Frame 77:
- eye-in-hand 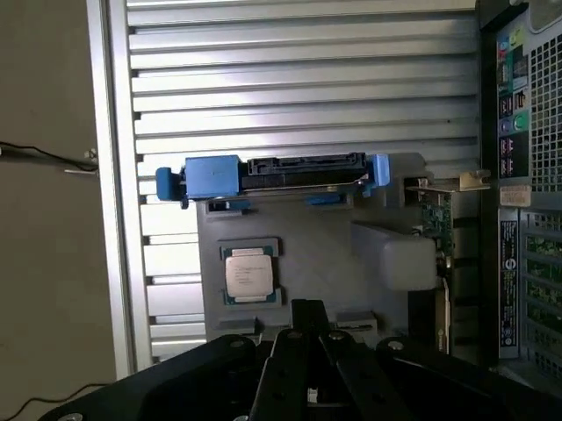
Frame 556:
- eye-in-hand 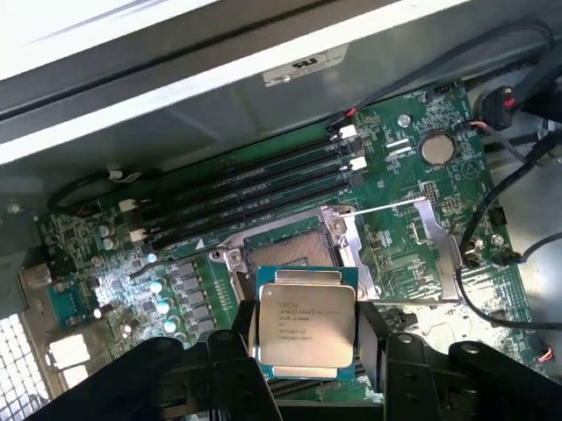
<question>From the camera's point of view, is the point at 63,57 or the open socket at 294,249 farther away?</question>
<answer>open socket at 294,249</answer>
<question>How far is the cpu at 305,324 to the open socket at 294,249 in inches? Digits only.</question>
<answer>3.6</answer>
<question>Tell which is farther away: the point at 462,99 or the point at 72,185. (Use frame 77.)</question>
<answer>point at 72,185</answer>
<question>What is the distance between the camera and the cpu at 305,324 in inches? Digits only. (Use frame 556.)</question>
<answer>5.6</answer>
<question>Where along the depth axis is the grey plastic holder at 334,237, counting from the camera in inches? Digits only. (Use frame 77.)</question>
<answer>12.6</answer>
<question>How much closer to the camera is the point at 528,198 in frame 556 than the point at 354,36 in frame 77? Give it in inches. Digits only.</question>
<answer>3.1</answer>
